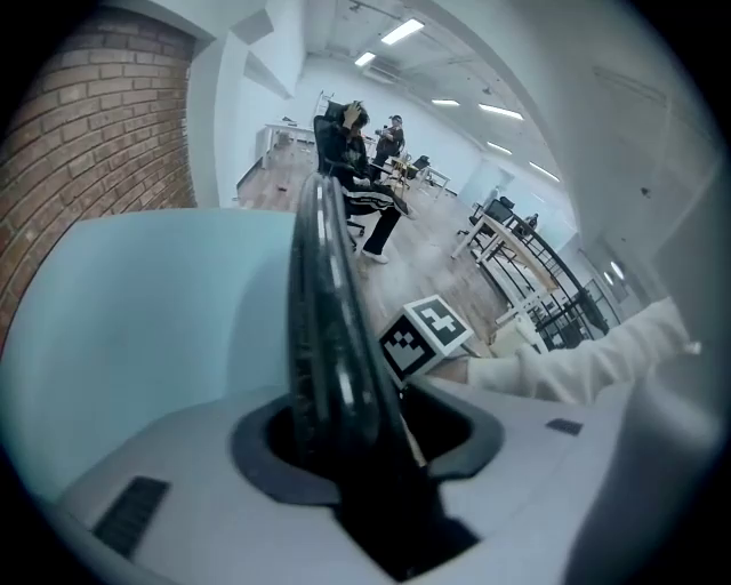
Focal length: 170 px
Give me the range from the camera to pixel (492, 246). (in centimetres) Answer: 250
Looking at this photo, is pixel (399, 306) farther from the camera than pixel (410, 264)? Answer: No
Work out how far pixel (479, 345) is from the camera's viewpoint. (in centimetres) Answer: 149
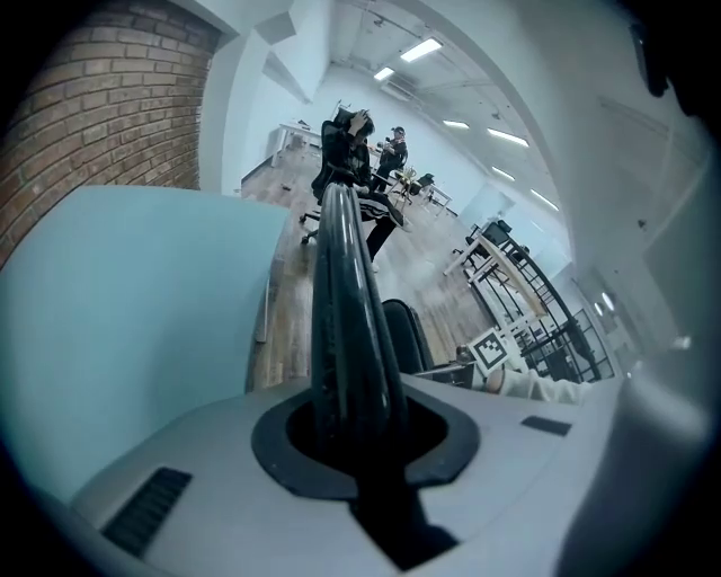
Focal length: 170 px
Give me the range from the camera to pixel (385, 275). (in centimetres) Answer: 179
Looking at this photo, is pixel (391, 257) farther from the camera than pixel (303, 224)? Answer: Yes
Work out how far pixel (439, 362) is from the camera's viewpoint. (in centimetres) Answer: 134
